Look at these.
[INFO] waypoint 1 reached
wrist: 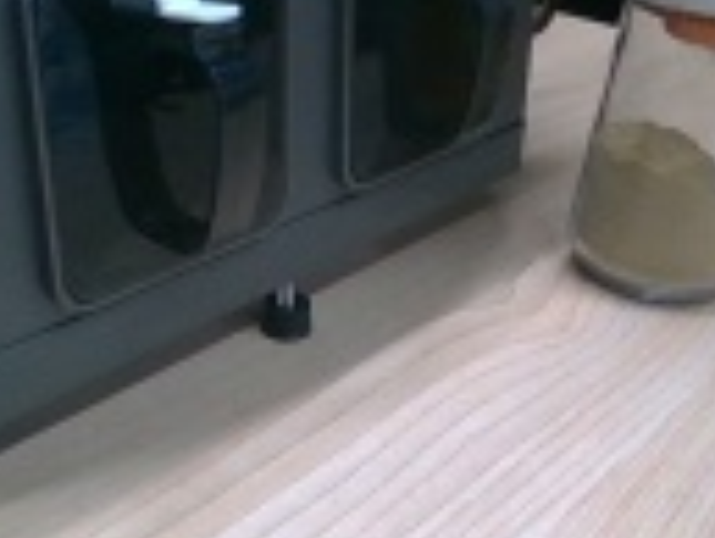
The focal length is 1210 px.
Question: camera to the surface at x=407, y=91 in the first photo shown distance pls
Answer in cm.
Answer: 41

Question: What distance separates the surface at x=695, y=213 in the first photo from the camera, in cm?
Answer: 43

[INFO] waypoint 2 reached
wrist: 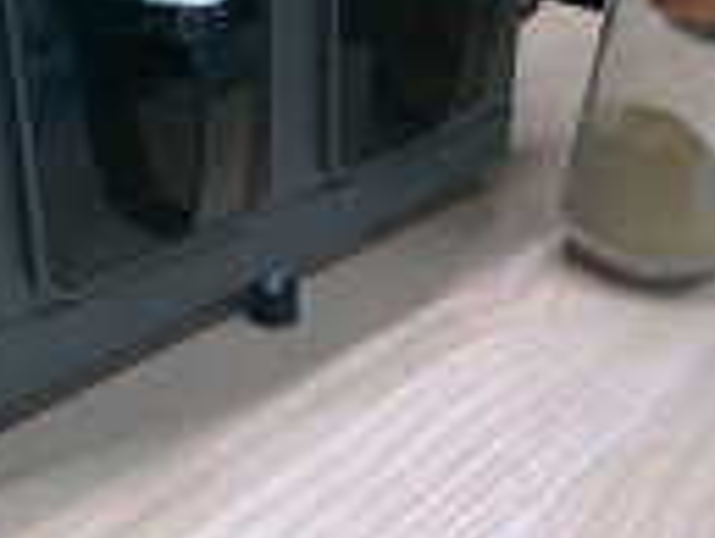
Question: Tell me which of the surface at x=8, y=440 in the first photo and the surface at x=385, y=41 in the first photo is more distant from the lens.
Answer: surface at x=385, y=41 in the first photo

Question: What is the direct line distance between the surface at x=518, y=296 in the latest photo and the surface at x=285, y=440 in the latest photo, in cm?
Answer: 13

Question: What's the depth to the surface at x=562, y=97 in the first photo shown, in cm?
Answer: 70

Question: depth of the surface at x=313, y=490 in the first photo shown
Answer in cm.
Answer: 33

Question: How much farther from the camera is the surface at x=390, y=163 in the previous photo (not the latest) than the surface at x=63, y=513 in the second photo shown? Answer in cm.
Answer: 11

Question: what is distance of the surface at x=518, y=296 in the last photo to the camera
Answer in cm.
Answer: 44

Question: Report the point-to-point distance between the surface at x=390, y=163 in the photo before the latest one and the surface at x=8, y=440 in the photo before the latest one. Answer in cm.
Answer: 16

